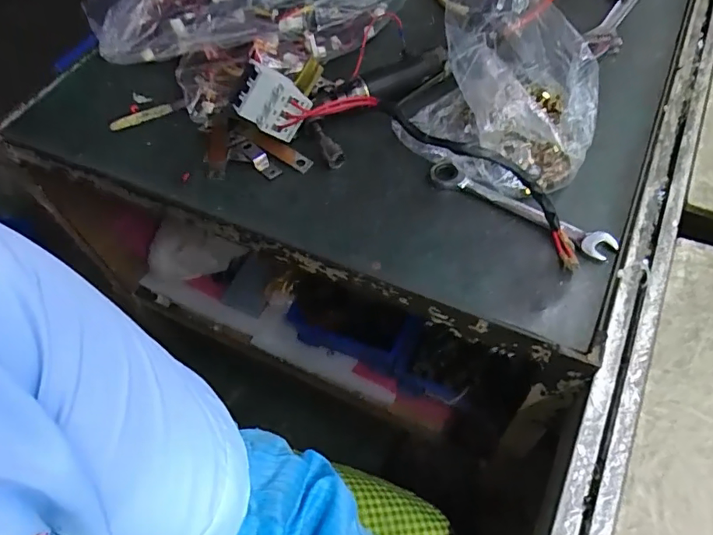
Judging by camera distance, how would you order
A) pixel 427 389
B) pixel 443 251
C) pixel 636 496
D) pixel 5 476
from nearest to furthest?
1. pixel 5 476
2. pixel 636 496
3. pixel 443 251
4. pixel 427 389

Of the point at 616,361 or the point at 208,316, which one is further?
the point at 208,316

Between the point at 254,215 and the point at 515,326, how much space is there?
0.987ft

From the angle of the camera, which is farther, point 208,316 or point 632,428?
point 208,316

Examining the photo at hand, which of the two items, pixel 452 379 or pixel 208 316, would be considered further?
pixel 208 316

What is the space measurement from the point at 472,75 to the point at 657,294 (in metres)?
0.290

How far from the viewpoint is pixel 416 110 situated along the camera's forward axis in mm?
630

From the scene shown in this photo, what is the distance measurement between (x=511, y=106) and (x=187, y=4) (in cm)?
46.6

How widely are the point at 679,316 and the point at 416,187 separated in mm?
285

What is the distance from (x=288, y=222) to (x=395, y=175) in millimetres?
132

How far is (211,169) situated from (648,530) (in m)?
0.547

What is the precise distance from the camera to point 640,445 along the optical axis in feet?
1.333

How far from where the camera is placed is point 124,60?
0.730 metres

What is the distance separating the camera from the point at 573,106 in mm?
535

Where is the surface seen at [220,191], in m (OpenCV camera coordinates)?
(-0.157, -0.087, 0.592)

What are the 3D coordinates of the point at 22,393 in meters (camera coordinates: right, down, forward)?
(-0.108, 0.040, 0.165)

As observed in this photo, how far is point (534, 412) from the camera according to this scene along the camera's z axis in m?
0.540

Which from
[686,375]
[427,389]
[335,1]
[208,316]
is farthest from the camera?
[208,316]

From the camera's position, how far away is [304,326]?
0.912 metres

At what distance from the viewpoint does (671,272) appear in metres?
0.494

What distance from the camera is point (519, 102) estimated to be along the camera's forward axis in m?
0.531

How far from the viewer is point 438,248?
531mm

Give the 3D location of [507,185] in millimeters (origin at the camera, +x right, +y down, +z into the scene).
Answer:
(157, -86, 535)
